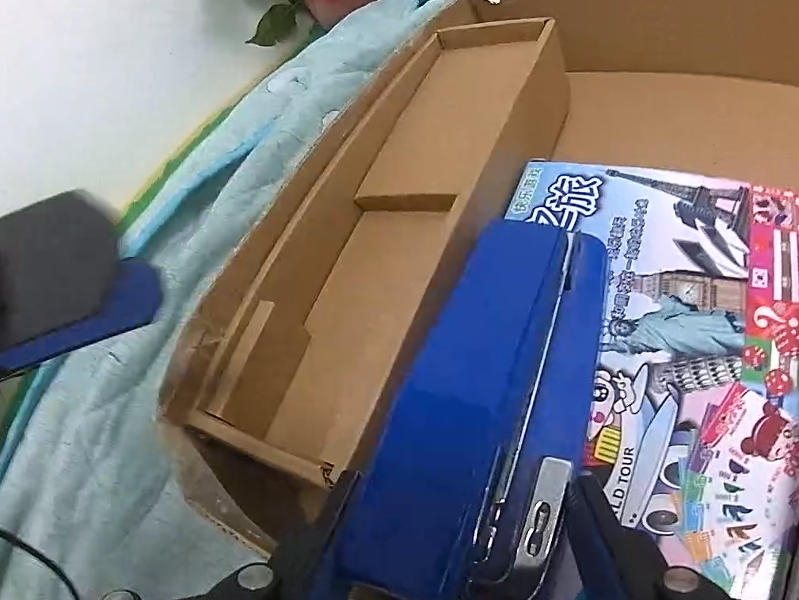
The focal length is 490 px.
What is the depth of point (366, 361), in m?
0.186
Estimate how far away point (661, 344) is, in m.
0.149
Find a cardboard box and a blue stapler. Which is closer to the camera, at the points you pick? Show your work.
Cardboard box: at (769, 87), depth ≈ 26.8 cm
Blue stapler: at (461, 498), depth ≈ 10.5 cm
Comparison: 10.5 < 26.8
Closer: blue stapler
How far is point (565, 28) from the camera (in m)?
0.310
